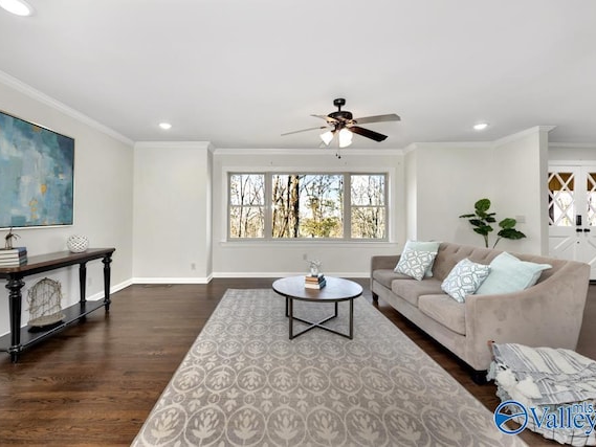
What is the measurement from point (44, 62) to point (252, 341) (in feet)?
10.1

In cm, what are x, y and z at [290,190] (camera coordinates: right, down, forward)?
(-16, -67, 553)

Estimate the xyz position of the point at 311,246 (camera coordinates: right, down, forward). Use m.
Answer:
(0.26, 0.45, 5.41)

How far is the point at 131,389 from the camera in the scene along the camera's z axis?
72.5 inches

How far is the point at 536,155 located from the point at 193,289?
18.6ft

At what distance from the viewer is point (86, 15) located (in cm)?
176

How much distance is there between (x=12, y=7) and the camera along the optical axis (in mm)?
1671

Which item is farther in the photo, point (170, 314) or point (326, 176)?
point (326, 176)

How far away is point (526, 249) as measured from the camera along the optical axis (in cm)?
451

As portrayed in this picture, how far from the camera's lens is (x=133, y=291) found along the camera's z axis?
4.23 metres

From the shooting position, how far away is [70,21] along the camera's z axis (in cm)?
182

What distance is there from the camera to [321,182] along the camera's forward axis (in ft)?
18.3

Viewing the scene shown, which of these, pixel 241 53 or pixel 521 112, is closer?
pixel 241 53

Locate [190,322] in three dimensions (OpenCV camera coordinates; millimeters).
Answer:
(-1210, 1113, 3037)

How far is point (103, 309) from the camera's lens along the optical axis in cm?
348

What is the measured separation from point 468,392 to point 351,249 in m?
3.61

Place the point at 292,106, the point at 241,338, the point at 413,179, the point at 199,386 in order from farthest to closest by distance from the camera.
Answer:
the point at 413,179
the point at 292,106
the point at 241,338
the point at 199,386

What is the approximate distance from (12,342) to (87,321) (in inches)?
35.2

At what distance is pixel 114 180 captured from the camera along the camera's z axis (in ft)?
13.8

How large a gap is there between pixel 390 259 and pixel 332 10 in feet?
10.3

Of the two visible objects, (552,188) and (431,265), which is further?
(552,188)

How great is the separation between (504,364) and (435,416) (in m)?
0.56

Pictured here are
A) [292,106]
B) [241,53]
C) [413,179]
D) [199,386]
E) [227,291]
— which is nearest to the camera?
[199,386]
